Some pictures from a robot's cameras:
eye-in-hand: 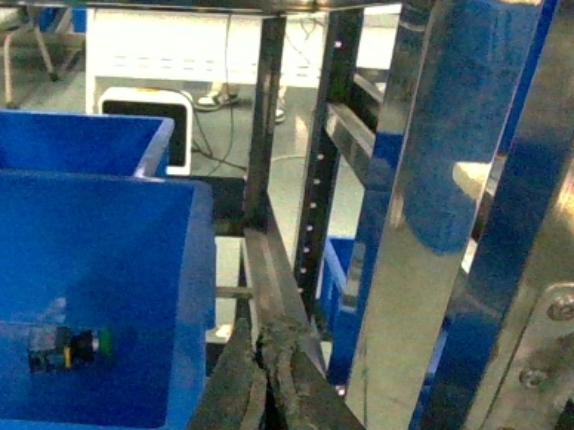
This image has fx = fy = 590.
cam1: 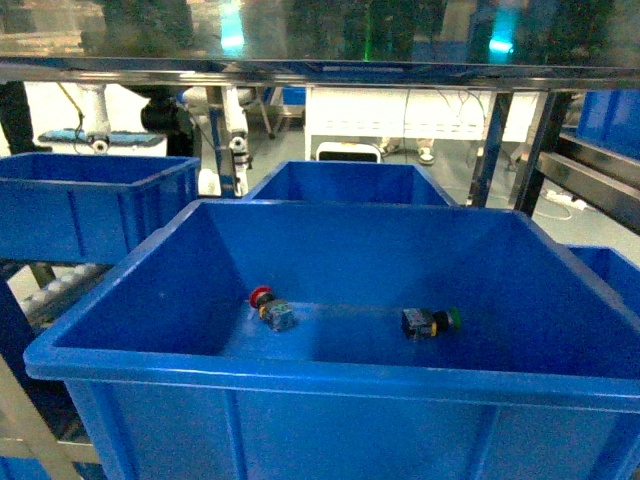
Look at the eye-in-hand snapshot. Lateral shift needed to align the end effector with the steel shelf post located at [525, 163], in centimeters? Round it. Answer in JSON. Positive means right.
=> {"right_cm": 14}
